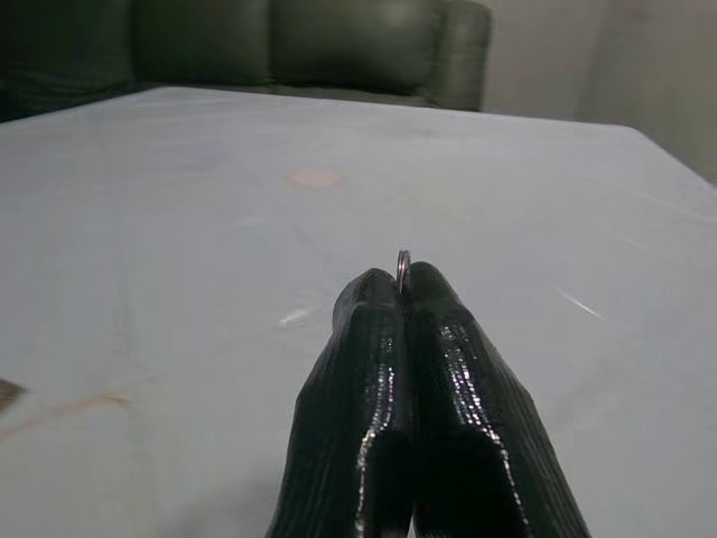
[request] What's the distance from my viewpoint to the spot at pixel column 319, row 200 (m)?
[reply] 0.357 m
[request] If I'm looking through this camera, how far away is the spot at pixel column 318, row 175 (m)?
[reply] 0.409 m
[request] From the camera, how far is the spot at pixel column 92, row 205 (m)?
[reply] 0.321 m
[request] How far does the camera sit from the spot at pixel column 105, row 420 (m)?
[reply] 0.160 m
[request] How much farther from the viewer is the spot at pixel column 150, row 104 than the spot at pixel column 66, row 274 (m)?
[reply] 0.434 m
[request] Distance of the spot at pixel column 150, row 104 relative to the spot at pixel column 318, row 175 (m)?
[reply] 0.409 m
[request] depth from camera for the spot at pixel column 75, row 474
[m]
[reply] 0.141 m
